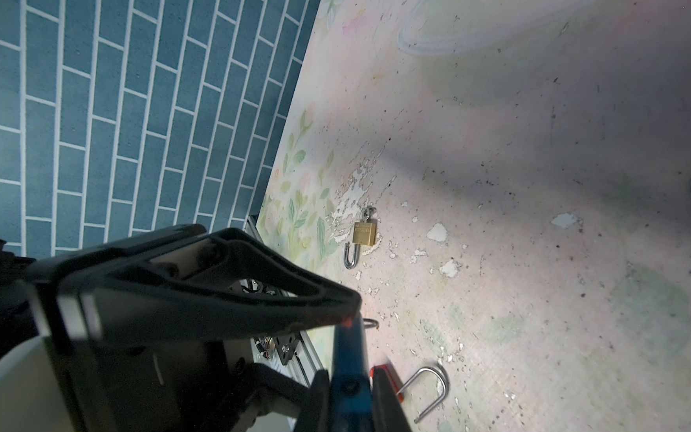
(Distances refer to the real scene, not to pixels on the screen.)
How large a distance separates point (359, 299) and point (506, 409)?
18.5 centimetres

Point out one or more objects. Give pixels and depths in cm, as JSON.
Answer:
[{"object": "blue padlock", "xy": [347, 352], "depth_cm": 9.0}]

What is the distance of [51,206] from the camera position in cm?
53.4

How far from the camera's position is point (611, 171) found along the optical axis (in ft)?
0.56

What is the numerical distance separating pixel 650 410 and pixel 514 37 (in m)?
0.26

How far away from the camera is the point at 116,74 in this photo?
50.7 cm

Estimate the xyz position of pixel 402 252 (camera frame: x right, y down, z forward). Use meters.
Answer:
(0.064, 0.039, 0.296)

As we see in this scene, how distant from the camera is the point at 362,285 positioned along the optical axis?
33.9 centimetres

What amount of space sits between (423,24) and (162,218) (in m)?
0.66

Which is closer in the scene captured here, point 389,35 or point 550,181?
point 550,181

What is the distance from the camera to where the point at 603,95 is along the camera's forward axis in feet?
0.59

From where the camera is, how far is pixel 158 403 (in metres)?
0.10

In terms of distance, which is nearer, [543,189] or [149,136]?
[543,189]

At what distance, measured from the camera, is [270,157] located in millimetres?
711

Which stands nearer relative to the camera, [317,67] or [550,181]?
[550,181]

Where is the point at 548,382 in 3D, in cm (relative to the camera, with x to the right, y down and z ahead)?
(14.0, 10.8, 17.6)

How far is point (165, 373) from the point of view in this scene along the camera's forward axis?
101mm

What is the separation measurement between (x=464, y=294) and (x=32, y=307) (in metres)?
0.26
